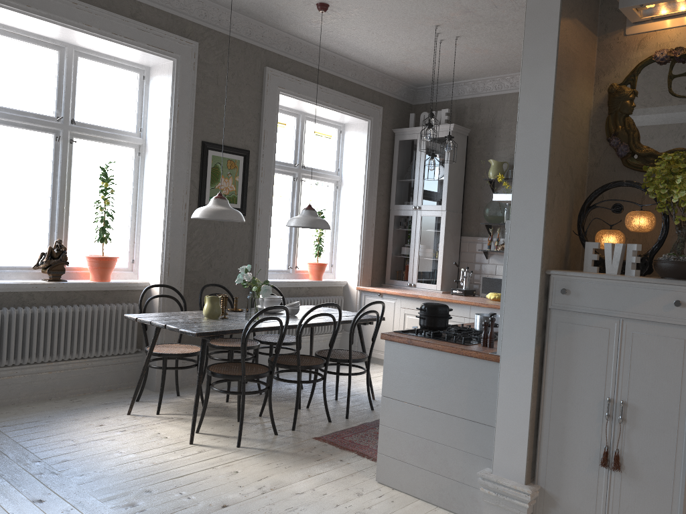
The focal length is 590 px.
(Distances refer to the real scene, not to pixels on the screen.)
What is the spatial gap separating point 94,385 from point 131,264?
106cm

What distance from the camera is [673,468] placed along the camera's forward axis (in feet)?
7.84

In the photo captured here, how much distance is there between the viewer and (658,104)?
2842 mm

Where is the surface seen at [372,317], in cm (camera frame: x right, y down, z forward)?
(4, 52, 508)

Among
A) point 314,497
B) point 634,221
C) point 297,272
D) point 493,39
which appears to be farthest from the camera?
point 297,272

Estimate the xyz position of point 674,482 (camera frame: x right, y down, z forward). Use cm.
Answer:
(123, 91, 239)

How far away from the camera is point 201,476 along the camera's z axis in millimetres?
3315

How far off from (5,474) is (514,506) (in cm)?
264

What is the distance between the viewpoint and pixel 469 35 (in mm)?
5365

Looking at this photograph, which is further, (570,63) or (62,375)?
(62,375)

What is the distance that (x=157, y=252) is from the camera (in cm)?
501

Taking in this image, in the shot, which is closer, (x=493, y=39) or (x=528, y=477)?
(x=528, y=477)

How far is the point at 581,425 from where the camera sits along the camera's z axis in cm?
263

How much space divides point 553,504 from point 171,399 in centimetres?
318

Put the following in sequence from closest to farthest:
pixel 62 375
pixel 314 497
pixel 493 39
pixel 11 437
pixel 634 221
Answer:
pixel 634 221 → pixel 314 497 → pixel 11 437 → pixel 62 375 → pixel 493 39

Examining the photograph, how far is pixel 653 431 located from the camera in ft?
8.01

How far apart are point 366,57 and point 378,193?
1.59 m

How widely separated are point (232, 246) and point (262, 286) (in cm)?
136

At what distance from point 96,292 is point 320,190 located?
7.38 meters

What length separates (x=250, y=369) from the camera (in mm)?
4091

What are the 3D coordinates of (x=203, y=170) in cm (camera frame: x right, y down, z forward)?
(-144, -75, 520)

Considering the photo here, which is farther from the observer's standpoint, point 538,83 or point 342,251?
point 342,251

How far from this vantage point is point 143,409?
446 cm
